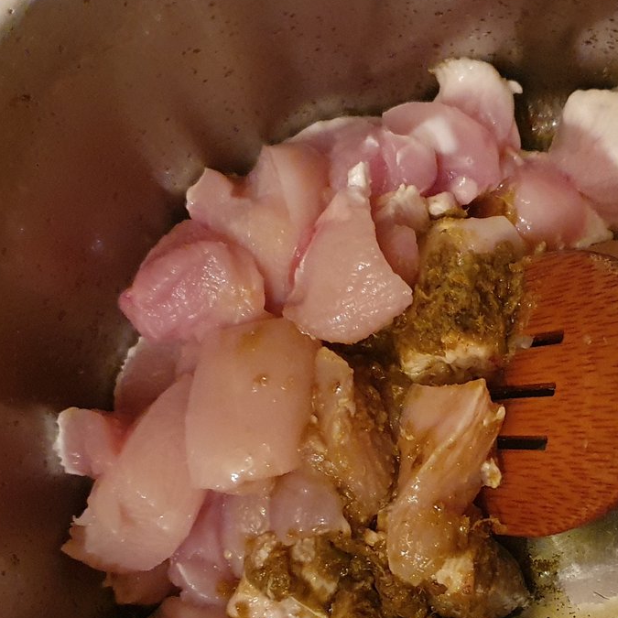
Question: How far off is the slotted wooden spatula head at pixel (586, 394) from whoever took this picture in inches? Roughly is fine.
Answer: 11 inches.

